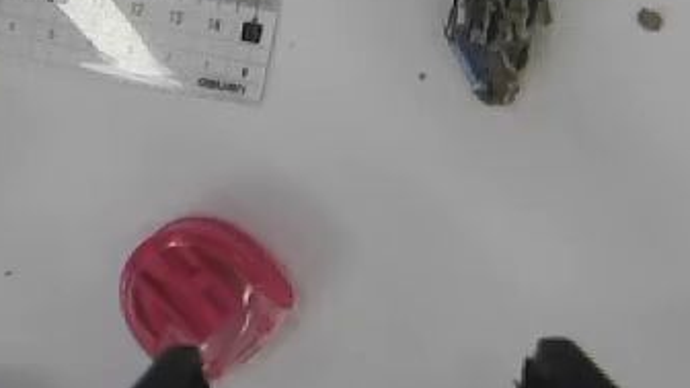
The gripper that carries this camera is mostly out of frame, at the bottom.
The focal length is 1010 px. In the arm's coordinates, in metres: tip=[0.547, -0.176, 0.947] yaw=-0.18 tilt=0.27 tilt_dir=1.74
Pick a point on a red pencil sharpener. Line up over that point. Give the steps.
Red pencil sharpener: pixel (204, 286)
Spot straight below the gripper: (401, 159)
Error right in the picture: about -0.050 m
Error up in the picture: about -0.031 m
Picture right, in the arm's axes = (cos(yaw), sin(yaw)) = (cos(-0.18), sin(-0.18)) = (0.984, -0.179)
Picture up, in the arm's axes = (-sin(yaw), cos(yaw)) = (0.179, 0.984)
Move = error right * picture right + error up * picture up = -0.050 * (0.984, -0.179) + (-0.031) * (0.179, 0.984) = (-0.055, -0.022) m
Target = tip + move = (0.547, -0.176) + (-0.055, -0.022) = (0.492, -0.198) m
Distance to move = sqrt((-0.055)^2 + (-0.022)^2) = 0.059 m
Lined up already (within 0.02 m)? 0.059 >= 0.02, so no
